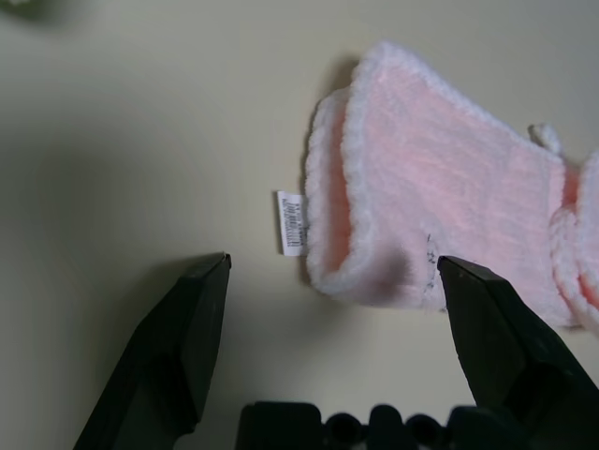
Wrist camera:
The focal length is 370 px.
Tell me: the small white label @ column 294, row 222 or the spot at column 446, row 217, which is nearer the camera?
the small white label @ column 294, row 222
From the camera's point of view, which is nearer: the spot at column 392, row 162 or the spot at column 356, row 249?
the spot at column 356, row 249
Distance from camera to the spot at column 160, row 117: does it exceed 0.055 m?
yes
Distance from the spot at column 446, row 217 to the small white label @ column 294, row 222?
0.087 m
